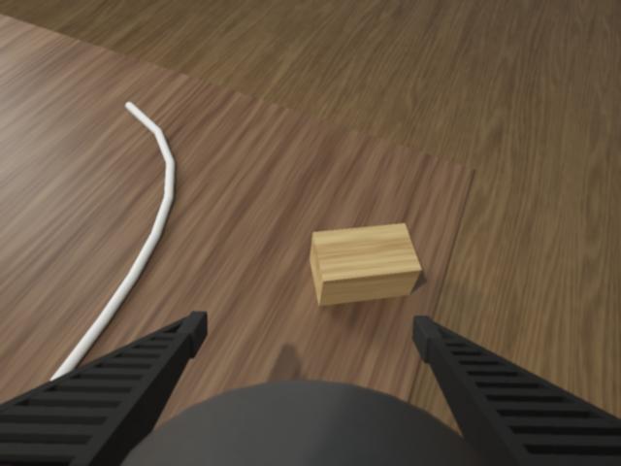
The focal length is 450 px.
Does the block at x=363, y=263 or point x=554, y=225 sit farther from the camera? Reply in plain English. Between the block at x=363, y=263 and point x=554, y=225, the greater distance from the camera belongs to point x=554, y=225.
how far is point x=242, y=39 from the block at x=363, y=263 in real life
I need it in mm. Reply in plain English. Measured point to point, the block at x=363, y=263 and point x=242, y=39 are 1921 millimeters apart.
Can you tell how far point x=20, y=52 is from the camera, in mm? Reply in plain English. Looking through the camera, point x=20, y=52 is about 386 millimeters away.
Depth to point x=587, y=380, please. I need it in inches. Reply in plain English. In camera coordinates, point x=587, y=380 has a depth of 45 inches.
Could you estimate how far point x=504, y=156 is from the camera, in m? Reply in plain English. Along the camera's viewing axis, point x=504, y=156 is 1.60 meters out.
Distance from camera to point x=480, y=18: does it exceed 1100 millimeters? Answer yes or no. yes
